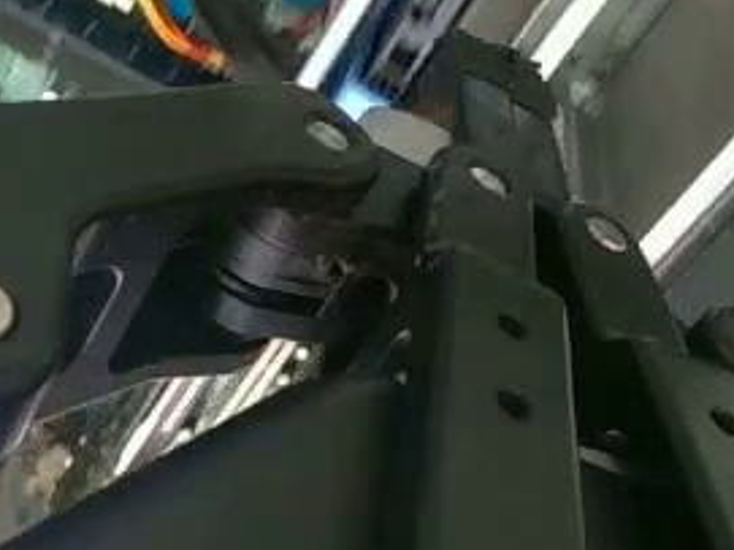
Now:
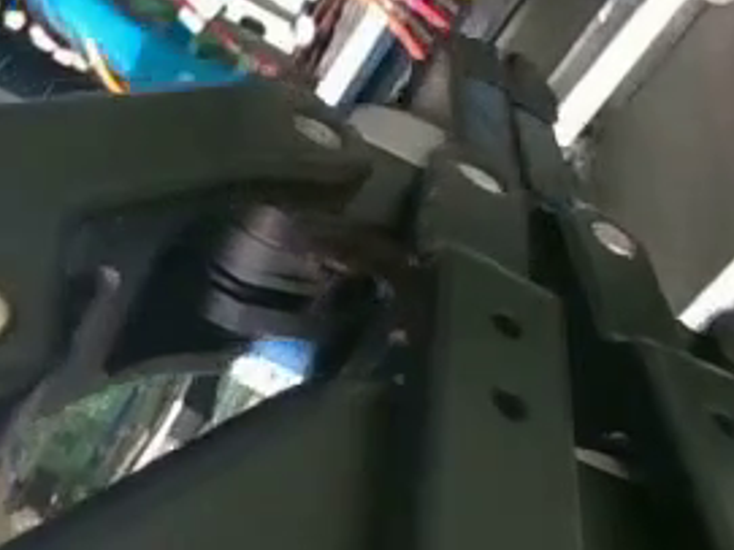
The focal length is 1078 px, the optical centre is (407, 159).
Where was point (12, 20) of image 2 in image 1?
out of view
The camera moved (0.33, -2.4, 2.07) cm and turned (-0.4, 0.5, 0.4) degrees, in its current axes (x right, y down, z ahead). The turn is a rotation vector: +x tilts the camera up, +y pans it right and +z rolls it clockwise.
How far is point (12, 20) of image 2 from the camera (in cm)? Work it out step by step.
Match in image 1: out of view, so can't triangulate
Depth by eye ≈ 33.8 cm
